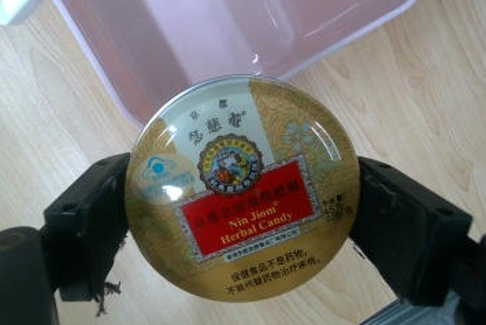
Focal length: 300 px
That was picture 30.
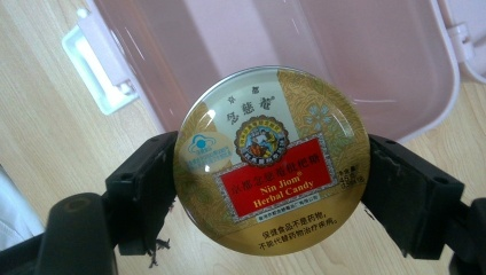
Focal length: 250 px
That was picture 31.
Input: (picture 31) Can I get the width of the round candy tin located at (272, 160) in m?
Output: 0.065
